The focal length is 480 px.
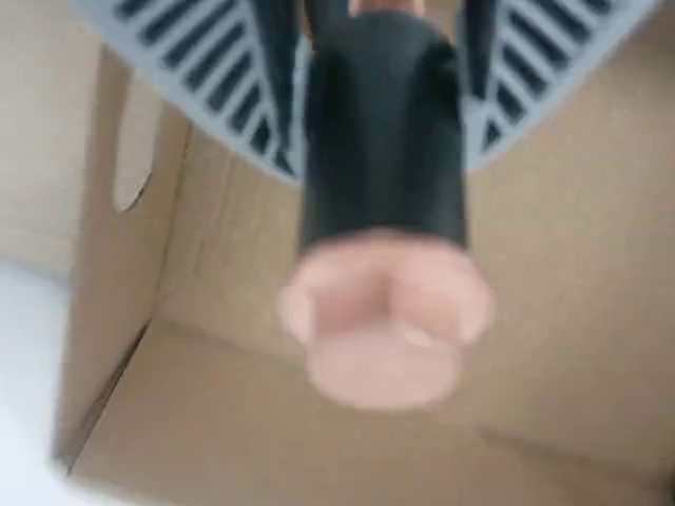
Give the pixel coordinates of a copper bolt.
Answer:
(386, 316)

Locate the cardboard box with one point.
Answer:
[117,264]

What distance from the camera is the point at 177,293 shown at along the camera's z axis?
26.7 centimetres

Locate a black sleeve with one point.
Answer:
(386,136)

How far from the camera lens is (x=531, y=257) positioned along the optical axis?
0.839 feet

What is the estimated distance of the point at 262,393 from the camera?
0.790 feet

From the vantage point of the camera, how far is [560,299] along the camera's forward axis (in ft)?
0.828
